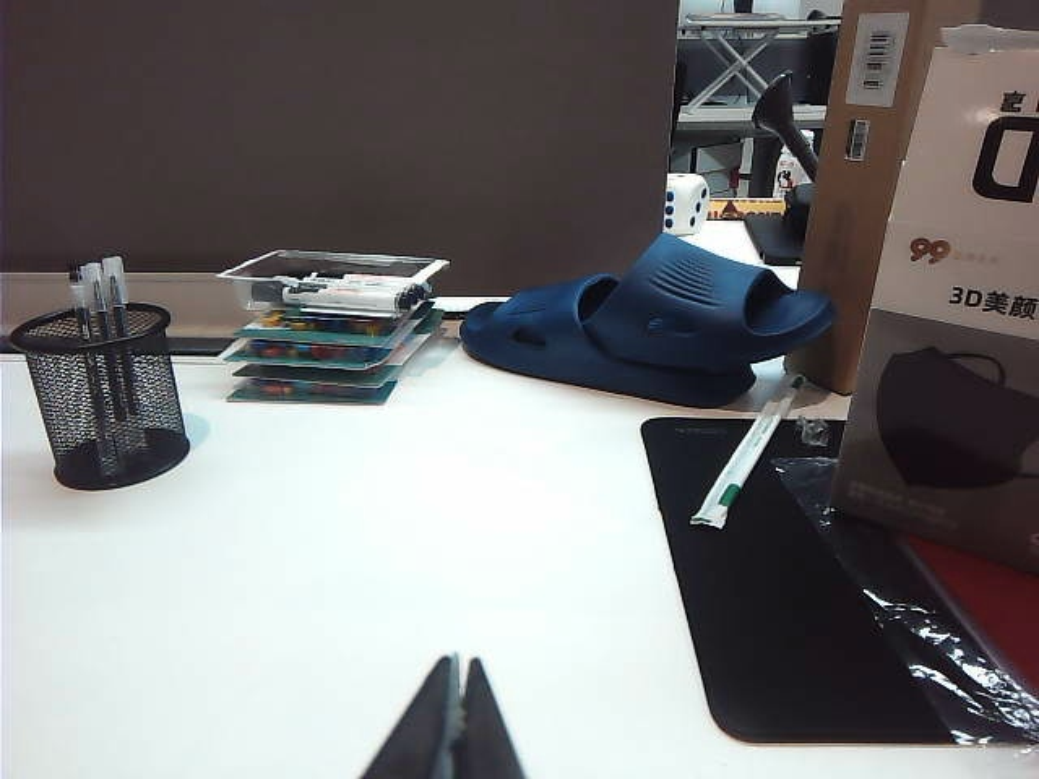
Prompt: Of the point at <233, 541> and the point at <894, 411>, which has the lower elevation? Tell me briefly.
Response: The point at <233, 541> is lower.

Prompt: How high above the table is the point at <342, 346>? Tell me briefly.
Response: Its height is 3.5 cm.

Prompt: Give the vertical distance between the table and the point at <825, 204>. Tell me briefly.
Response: It's 14.2 cm up.

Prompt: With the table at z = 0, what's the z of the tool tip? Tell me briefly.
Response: The tips are 18.0 cm up.

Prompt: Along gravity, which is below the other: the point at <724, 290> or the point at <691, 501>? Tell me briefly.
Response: It's the point at <691, 501>.

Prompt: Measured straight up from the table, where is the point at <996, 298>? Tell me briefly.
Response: It's 14.7 cm up.

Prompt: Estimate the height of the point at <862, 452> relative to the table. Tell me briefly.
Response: It's 4.9 cm up.

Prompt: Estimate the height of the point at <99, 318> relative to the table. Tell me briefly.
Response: It's 9.4 cm up.

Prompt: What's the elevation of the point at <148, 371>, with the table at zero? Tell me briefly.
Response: It's 6.9 cm up.

